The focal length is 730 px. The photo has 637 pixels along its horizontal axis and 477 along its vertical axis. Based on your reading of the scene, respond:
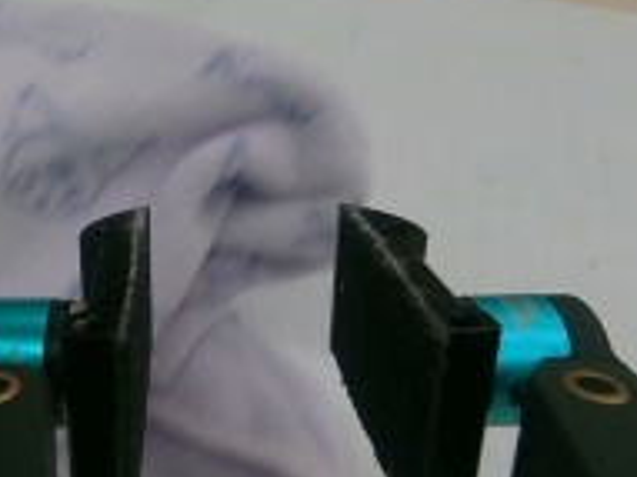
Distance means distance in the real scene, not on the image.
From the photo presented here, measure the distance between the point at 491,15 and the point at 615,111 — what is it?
7.6cm

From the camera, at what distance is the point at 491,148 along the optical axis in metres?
0.280

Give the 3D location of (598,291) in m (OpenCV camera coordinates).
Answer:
(0.081, 0.016, 0.237)

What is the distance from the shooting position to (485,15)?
1.137ft

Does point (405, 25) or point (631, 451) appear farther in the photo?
point (405, 25)

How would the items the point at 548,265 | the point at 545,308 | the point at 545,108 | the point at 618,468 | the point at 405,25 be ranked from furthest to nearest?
the point at 405,25 > the point at 545,108 > the point at 548,265 > the point at 545,308 > the point at 618,468

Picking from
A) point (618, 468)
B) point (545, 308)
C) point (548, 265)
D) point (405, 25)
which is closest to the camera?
point (618, 468)

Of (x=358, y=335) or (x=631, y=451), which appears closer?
(x=631, y=451)

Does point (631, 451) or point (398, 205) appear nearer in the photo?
point (631, 451)

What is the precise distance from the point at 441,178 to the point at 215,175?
0.113 m

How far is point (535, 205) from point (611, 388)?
0.638 ft

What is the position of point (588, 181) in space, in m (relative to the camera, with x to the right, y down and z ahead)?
(0.090, -0.019, 0.272)

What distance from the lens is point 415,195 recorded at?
257mm

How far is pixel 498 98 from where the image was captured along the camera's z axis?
11.89 inches

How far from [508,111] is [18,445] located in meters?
0.267

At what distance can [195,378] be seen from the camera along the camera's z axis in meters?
0.184

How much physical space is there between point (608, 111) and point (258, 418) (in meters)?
0.197

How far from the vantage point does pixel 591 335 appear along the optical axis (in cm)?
8.2

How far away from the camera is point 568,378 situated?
0.073 m

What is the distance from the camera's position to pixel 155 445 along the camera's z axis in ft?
0.557

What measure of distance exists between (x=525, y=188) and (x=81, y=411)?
0.720 feet

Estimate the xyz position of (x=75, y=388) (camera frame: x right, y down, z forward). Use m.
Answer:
(-0.025, 0.015, 0.070)

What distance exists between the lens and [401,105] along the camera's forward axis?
0.293m
